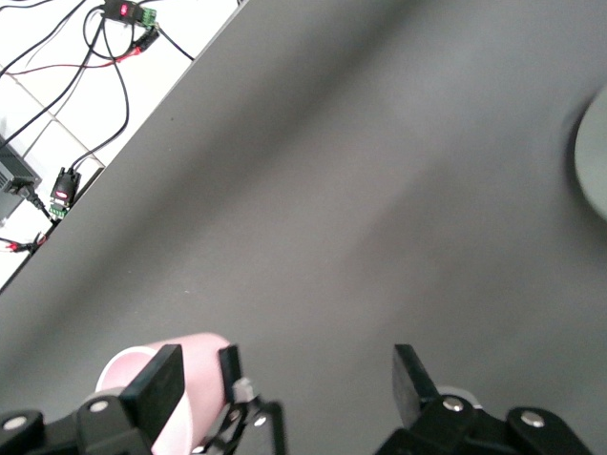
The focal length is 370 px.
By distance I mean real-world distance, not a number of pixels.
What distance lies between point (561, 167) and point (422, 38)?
0.279 metres

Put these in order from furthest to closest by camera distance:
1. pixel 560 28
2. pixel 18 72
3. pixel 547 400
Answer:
pixel 18 72, pixel 547 400, pixel 560 28

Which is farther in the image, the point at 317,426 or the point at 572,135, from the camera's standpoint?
the point at 317,426

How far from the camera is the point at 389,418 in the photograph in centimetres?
61.6

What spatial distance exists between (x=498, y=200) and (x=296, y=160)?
0.314m

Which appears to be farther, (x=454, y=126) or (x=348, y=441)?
(x=348, y=441)

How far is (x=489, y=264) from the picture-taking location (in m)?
0.566

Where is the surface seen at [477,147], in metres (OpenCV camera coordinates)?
(0.260, -0.120, 0.547)

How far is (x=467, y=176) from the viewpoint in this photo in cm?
55.4

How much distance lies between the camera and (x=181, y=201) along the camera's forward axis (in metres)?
0.617

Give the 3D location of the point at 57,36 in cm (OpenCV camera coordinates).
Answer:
(-41.2, -32.0, 61.6)

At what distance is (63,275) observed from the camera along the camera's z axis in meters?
0.661

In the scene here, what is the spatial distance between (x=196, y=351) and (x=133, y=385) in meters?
0.138

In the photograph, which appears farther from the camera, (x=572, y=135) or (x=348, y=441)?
(x=348, y=441)

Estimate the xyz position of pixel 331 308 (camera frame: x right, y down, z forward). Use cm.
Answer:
(4.6, 13.3, 60.6)

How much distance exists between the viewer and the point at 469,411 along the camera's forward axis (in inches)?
4.00

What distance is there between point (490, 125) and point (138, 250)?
0.599 metres

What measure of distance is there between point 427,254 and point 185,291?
0.406m

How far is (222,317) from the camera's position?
2.075 ft

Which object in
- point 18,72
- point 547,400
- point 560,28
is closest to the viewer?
point 560,28

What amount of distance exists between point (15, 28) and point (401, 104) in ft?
2.145

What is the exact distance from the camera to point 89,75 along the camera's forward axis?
618mm

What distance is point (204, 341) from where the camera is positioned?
27.0cm
